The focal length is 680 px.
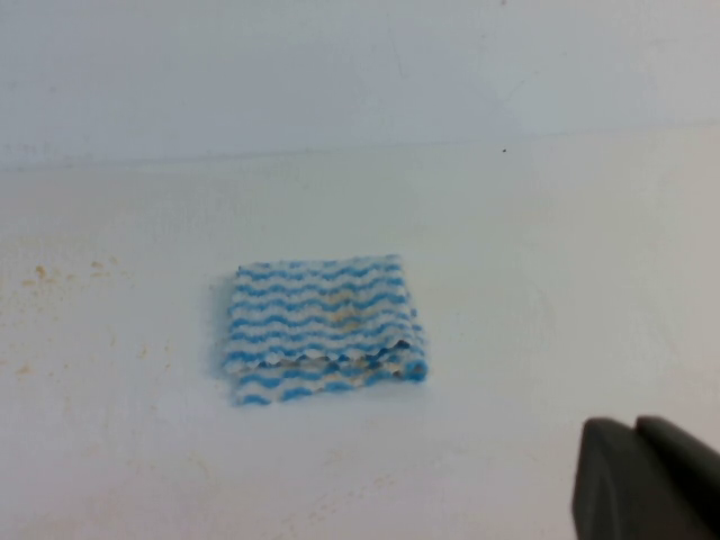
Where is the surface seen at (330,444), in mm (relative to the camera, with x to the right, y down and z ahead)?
(-10, 84, 340)

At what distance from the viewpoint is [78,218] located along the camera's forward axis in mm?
504

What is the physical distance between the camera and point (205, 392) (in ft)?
1.202

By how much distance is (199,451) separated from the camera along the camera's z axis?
334 millimetres

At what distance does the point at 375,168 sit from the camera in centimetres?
58.5

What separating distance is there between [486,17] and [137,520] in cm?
46.2

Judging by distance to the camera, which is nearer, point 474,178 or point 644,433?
point 644,433

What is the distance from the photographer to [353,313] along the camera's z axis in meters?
0.405

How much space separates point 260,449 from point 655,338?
0.247 metres

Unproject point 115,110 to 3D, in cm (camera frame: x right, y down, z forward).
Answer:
(-19.2, -13.7, 55.9)

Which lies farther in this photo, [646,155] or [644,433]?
[646,155]

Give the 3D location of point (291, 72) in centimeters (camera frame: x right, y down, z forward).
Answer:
(-4.9, -17.0, 56.5)

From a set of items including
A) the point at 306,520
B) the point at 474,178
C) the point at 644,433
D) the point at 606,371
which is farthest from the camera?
the point at 474,178

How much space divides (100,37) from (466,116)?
310 millimetres

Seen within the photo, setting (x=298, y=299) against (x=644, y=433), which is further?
(x=298, y=299)

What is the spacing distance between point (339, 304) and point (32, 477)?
18.5 centimetres

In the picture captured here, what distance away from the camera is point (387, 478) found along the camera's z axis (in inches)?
12.82

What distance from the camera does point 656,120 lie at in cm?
64.6

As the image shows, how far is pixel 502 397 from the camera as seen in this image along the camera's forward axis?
371mm

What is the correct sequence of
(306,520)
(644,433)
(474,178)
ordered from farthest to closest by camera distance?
(474,178)
(306,520)
(644,433)

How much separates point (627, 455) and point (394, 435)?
0.256m

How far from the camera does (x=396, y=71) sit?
1.896 feet

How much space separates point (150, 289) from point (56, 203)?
0.464 feet
